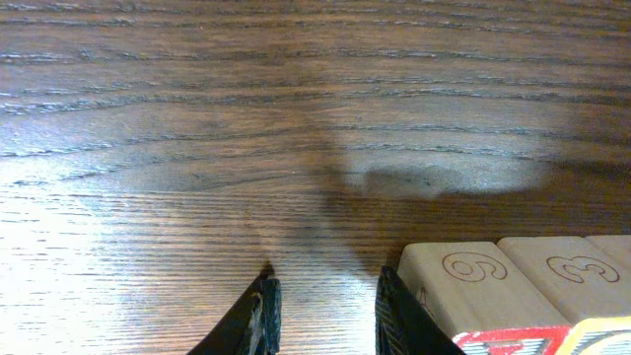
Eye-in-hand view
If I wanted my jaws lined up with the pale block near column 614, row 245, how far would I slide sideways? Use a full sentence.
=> The lateral shift required before the jaws line up with the pale block near column 614, row 245 is 9.5 cm to the right.
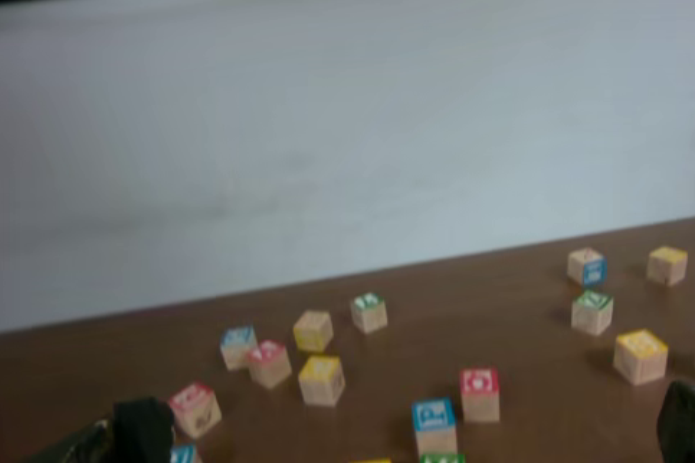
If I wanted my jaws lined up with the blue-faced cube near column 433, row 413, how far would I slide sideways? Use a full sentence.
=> The lateral shift required before the jaws line up with the blue-faced cube near column 433, row 413 is 2.6 cm to the right.
